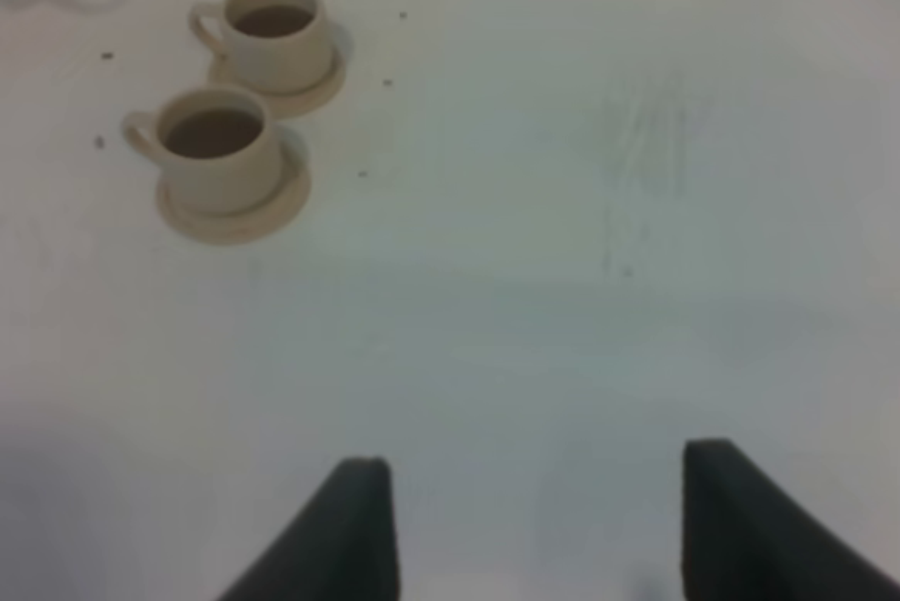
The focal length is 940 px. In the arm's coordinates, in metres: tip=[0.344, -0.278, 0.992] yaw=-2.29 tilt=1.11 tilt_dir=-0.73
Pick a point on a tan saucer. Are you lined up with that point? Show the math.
Tan saucer: pixel (269, 217)
Where the gripper would land if lowered vertically: below the image
Gap right in the image ~ -0.098 m
Gap up in the image ~ 0.267 m
Image right, in the arm's axes = (cos(yaw), sin(yaw)) = (cos(-2.29), sin(-2.29)) = (-0.659, -0.752)
Image up, in the arm's axes = (-sin(yaw), cos(yaw)) = (0.752, -0.659)
Move = gap right * image right + gap up * image up = -0.098 * (-0.659, -0.752) + 0.267 * (0.752, -0.659) = (0.265, -0.102) m
Goal = tip + move = (0.344, -0.278) + (0.265, -0.102) = (0.609, -0.380) m
Distance to move = sqrt(0.265**2 + (-0.102)**2) = 0.284 m
Lined up (within 0.02 m)? 0.284 >= 0.02, so no
